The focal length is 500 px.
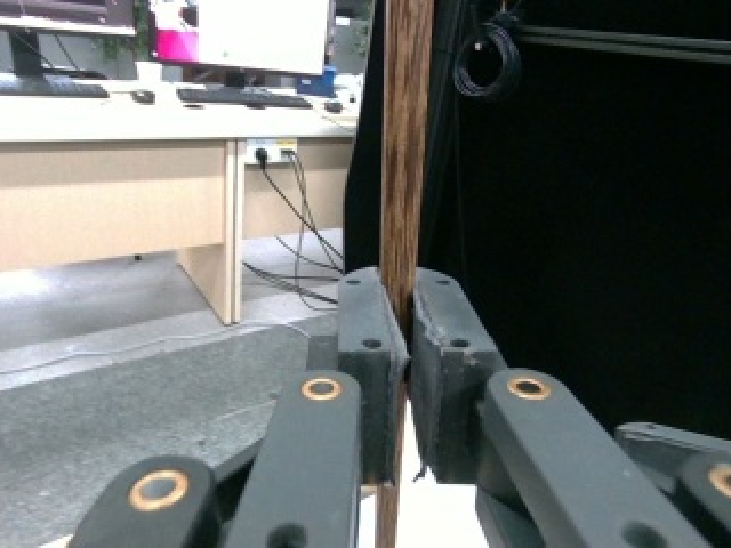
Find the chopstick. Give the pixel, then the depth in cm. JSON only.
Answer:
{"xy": [403, 147], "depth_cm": 9.1}

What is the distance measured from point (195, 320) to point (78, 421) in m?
0.563

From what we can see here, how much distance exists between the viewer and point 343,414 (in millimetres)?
65

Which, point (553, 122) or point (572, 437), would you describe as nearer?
point (572, 437)

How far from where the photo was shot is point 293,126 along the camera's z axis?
154.7 centimetres

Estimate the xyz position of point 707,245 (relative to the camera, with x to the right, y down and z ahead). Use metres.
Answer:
(0.682, -0.057, 1.000)

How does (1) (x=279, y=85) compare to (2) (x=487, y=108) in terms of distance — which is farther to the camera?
(1) (x=279, y=85)

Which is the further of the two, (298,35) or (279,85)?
(279,85)

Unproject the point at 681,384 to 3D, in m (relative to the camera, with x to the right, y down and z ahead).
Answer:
(0.687, 0.241, 1.085)

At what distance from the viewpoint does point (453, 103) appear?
53.21 inches

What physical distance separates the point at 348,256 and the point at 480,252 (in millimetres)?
430

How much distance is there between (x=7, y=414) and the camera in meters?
1.274

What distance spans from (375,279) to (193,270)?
6.588 feet

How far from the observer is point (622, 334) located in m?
1.169

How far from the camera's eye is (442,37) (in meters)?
1.299

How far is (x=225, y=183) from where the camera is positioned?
1.545 m

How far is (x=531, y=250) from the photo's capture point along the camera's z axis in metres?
1.321

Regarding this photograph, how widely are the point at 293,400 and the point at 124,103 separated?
5.154 ft
